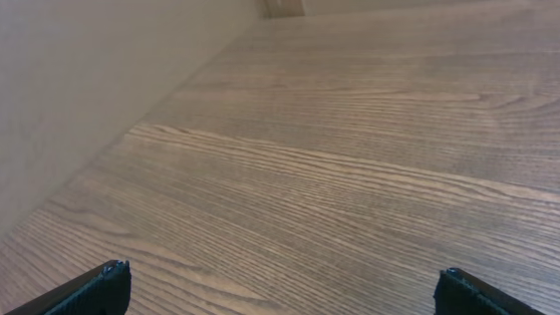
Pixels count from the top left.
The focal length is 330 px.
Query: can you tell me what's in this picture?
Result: it shows a mostly bare brown wood-grain surface with a plain greyish-beige area along the left, and two dark gripper tips poking in at the bottom corners.
Query: Point [304, 225] to point [374, 50], how far? Measure in centimeters.
Result: 31.6
Query: How long would a straight line from the point at [54, 94] to point [34, 135] be? Measure in centimeters.
Result: 6.0
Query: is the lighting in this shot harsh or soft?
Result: the lighting is soft and a bit dim, with no harsh shadows.
Query: What's the depth to the point at [54, 94]? Measure in centimeters.
Result: 43.8
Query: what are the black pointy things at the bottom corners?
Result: the gripper's fingertips
